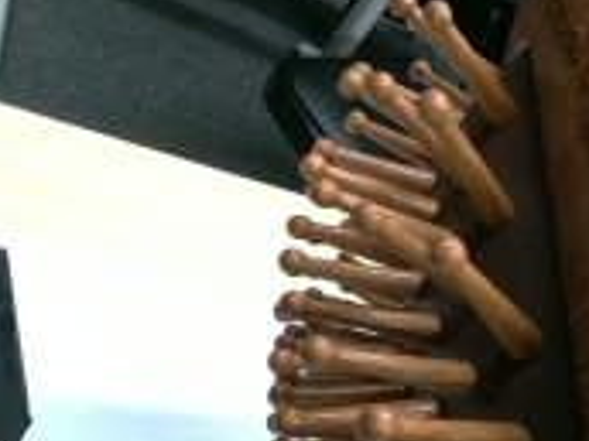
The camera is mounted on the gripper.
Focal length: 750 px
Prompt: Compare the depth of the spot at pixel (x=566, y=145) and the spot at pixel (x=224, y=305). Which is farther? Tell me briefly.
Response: Probably the spot at pixel (x=224, y=305).

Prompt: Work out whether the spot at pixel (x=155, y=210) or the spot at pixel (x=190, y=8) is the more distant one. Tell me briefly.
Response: It would be the spot at pixel (x=190, y=8).

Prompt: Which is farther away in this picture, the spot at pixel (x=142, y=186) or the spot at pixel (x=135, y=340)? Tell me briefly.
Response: Farther: the spot at pixel (x=142, y=186)

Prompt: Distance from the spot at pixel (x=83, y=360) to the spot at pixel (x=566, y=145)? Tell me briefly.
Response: They're about 0.233 m apart.

